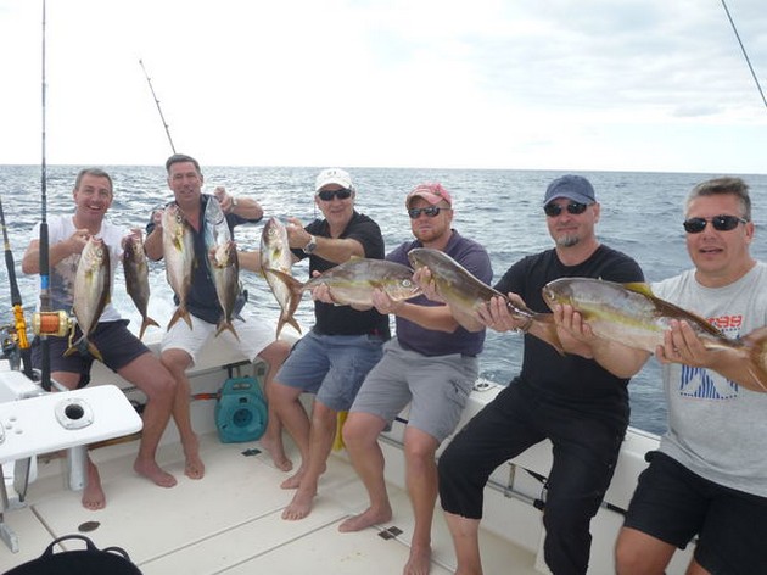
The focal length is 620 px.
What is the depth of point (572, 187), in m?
2.015
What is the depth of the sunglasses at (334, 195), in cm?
283.0
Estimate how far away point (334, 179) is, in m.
2.765
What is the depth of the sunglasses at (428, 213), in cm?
250.0
